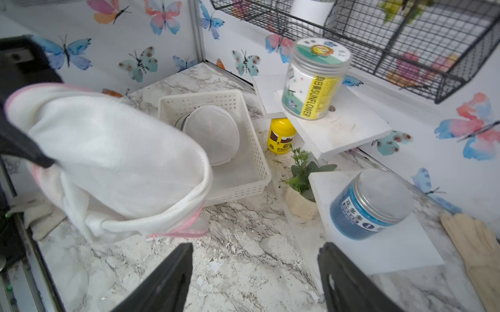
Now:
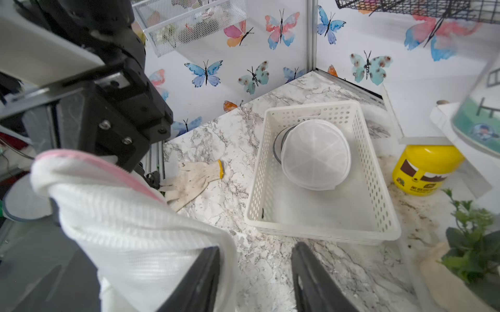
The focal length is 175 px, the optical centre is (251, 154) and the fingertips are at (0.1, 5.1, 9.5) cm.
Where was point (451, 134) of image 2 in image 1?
[282, 107]
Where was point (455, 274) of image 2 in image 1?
[295, 189]
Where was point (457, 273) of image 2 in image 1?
[295, 188]
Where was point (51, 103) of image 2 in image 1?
out of view
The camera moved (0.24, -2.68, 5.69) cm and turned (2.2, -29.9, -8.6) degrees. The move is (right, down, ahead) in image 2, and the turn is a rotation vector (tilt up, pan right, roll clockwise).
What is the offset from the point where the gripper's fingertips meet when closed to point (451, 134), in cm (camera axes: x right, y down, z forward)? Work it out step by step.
Same point in image 1: (282, 107)
Lens distortion: small
With the camera's turn undone = (282, 107) rotated by (-2.2, 29.9, 8.6) degrees = (405, 116)
Shift in x = 405 - 451 = -46 px
Pixels from centre = 405 - 251 = 154 px
Depth = (focal length * move right - pixels from centre * move ahead) / shift = (175 * 0.24 - 154 * 5.69) / (-46) = (42 - 876.26) / (-46) = -834.26 / (-46) = 18.1 cm
Right of the camera = (x - centre x) * depth / focal length = (451 - 251) * 18.1 / 175 = 20.7 cm
Down from the camera = (y - centre y) * depth / focal length = (134 - 154) * 18.1 / 175 = -2.1 cm
From the fingertips = (right, down, depth) - fingertips = (20.7, -2.1, 18.1) - (0.1, 5.1, 9.5) = (20.6, -7.2, 8.6) cm
Would the fingertips close on that exact spot? no
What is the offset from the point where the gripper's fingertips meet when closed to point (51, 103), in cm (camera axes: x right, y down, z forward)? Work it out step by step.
Same point in image 1: out of view, so can't triangulate
Estimated depth ~ 10.9 cm
Right of the camera ~ -12.5 cm
Down from the camera ~ -3.0 cm
From the fingertips = (right, down, depth) - fingertips = (-12.5, -3.0, 10.9) - (0.1, 5.1, 9.5) = (-12.6, -8.1, 1.4) cm
Would the fingertips close on that exact spot? no
